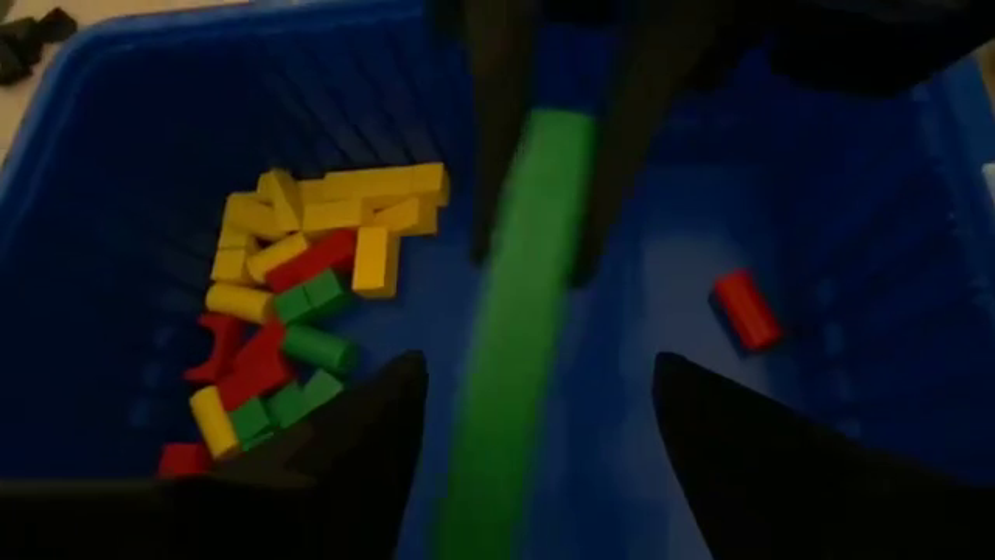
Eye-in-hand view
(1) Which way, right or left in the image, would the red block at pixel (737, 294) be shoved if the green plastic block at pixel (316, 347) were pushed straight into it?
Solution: right
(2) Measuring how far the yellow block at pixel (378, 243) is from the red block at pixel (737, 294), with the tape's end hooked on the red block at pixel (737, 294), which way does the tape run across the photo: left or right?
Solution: left
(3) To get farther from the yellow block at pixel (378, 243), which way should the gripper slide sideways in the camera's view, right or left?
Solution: right
